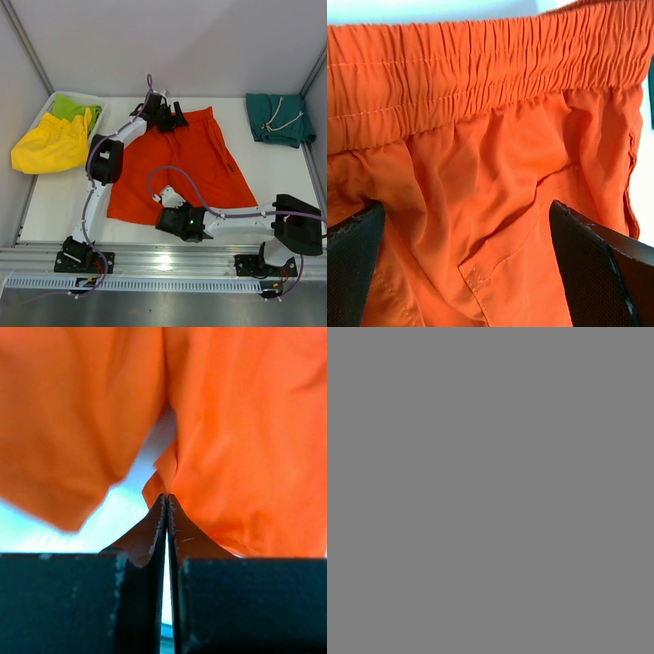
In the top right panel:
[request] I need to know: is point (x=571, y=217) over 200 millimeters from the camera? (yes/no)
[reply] No.
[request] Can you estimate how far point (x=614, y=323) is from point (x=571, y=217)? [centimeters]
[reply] 4.2 centimeters.
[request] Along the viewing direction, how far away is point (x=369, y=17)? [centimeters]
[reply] 13.2 centimeters.
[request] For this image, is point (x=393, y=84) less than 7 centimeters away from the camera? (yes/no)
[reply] No.
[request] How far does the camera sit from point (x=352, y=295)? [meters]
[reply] 0.103 meters.
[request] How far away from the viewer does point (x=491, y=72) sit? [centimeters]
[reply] 14.6 centimeters.
